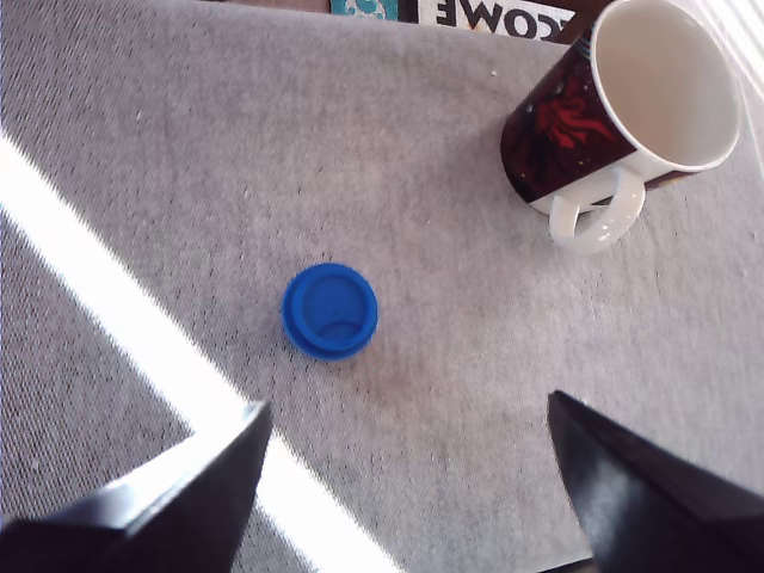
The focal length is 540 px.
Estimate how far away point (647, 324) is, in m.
0.31
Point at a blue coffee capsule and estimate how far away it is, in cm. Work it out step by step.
Location: (330, 312)
Edge pixels: (329, 263), (329, 361)
Apparent size = 361 - 263 = 98 px
True size ~ 3.7 cm
Distance = focal length * true size / apparent size = 540 * 3.7 / 98 = 20.4 cm
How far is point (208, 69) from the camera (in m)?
0.24
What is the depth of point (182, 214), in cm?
23.0
